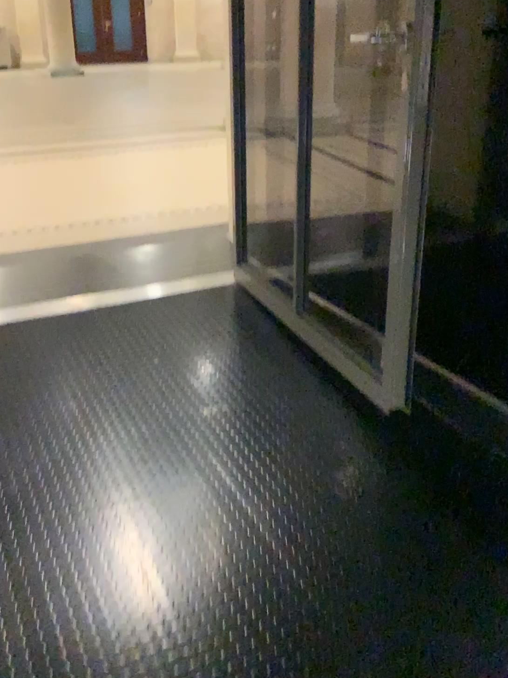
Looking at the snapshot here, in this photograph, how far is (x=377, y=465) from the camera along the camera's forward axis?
2.13 metres

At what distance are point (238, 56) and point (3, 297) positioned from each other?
1.44 metres

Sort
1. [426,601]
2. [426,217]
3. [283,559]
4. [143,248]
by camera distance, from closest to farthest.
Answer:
1. [426,601]
2. [283,559]
3. [426,217]
4. [143,248]

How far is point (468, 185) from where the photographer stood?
2078 mm

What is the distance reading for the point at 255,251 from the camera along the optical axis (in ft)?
10.4

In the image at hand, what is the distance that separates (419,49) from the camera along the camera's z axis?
6.00 ft

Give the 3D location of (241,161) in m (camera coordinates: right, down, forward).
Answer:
(-0.05, -0.76, 3.16)

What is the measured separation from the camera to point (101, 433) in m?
2.25

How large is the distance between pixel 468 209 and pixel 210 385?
1.01 meters

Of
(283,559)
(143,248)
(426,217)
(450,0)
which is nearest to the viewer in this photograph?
(283,559)

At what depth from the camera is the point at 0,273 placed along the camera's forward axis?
344 cm

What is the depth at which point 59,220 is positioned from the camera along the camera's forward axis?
422 cm

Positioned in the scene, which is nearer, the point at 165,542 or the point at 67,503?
the point at 165,542

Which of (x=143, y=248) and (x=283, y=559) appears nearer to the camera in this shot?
(x=283, y=559)

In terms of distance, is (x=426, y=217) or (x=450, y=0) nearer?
(x=450, y=0)

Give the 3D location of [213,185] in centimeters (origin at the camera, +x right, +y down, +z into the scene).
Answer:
(-25, -96, 462)

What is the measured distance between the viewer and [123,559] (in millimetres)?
1770

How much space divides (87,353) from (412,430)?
1219 mm

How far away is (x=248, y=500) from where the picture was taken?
1.98 metres

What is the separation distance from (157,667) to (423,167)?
138 cm

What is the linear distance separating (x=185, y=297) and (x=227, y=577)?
5.68 ft

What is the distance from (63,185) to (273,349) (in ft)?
8.05

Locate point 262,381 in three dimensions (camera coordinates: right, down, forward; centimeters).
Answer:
(3, 14, 255)
